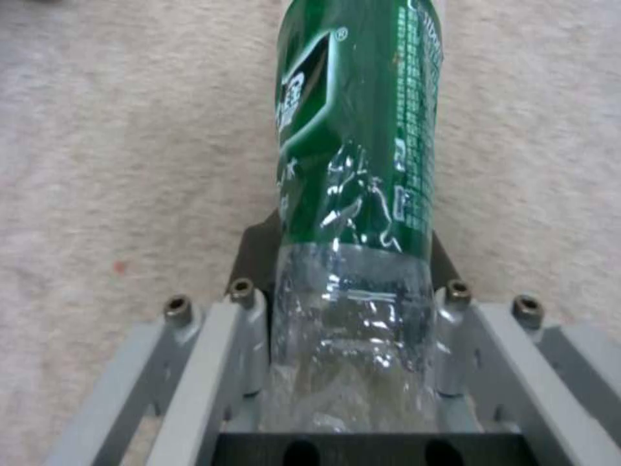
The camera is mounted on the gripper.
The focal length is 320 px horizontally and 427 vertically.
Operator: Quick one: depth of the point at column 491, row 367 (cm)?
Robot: around 7.0 centimeters
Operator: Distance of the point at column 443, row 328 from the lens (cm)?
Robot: around 8.7 centimeters
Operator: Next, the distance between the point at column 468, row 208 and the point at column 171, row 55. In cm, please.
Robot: around 17.8 centimeters
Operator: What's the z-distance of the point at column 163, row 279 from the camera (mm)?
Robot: around 167 millimeters
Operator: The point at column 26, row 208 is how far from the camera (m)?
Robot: around 0.165 meters
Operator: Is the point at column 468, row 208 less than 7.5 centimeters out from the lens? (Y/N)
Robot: N
